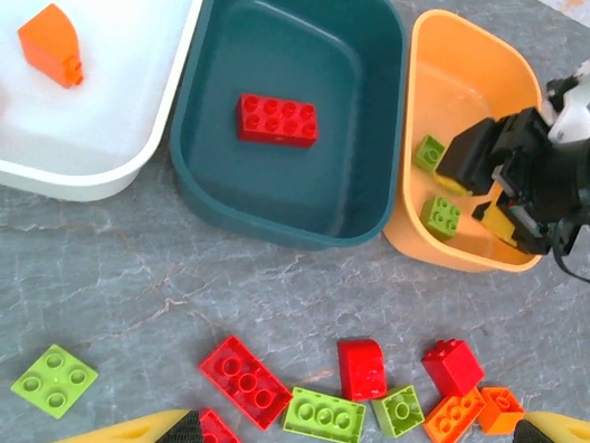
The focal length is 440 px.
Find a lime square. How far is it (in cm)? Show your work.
Pixel: (53, 380)
Endpoints: (33, 362), (76, 401)
Span in pixels = sqrt((76 - 33)^2 + (401 - 362)^2) = 58 px
Real span ≈ 3.2 cm
Distance from the camera = focal length * real span / span in pixels = 440 * 3.2 / 58 = 24.3 cm
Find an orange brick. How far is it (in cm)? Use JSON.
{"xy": [53, 43], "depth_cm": 28.0}
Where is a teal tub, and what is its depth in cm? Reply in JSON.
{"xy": [212, 168], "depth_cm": 34.3}
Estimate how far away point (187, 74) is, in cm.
28.2
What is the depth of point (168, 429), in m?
0.079
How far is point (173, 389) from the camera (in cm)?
30.1
